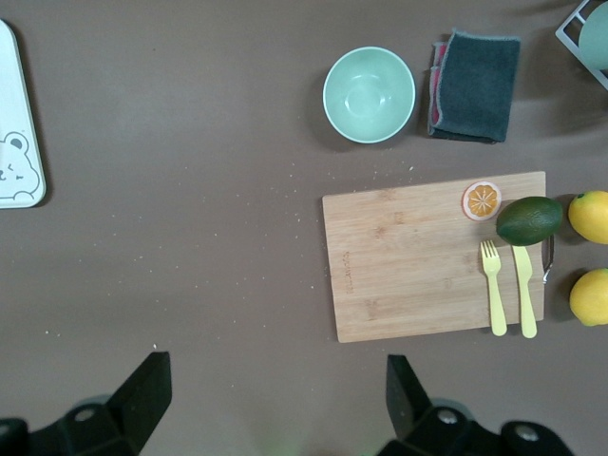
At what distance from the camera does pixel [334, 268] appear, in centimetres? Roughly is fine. approx. 57 centimetres
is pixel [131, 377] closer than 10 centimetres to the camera no
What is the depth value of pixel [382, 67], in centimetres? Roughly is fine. approx. 49 centimetres
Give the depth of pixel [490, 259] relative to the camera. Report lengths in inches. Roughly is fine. approx. 22 inches
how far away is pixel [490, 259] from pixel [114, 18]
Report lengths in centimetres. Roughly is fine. approx. 65 centimetres
